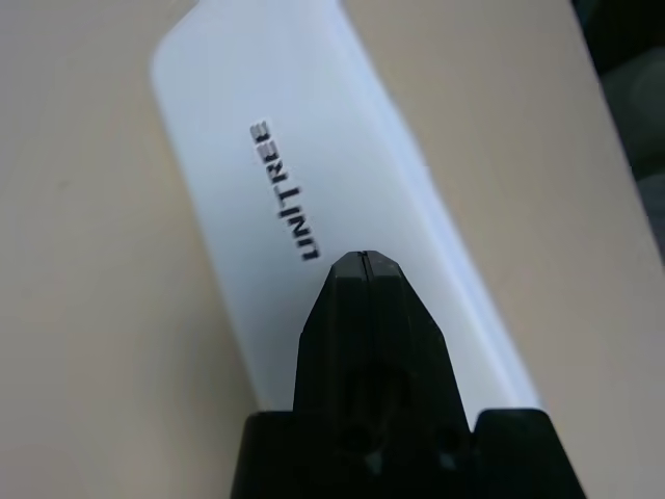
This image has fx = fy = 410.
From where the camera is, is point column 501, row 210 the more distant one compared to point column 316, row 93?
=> yes
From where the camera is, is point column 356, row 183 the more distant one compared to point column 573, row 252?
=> no
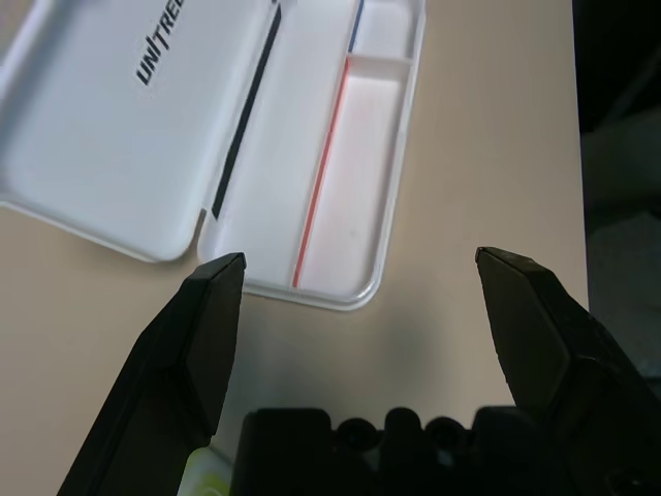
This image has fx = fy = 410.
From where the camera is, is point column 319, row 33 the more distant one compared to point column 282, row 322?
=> yes
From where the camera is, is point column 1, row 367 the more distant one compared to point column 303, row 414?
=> yes
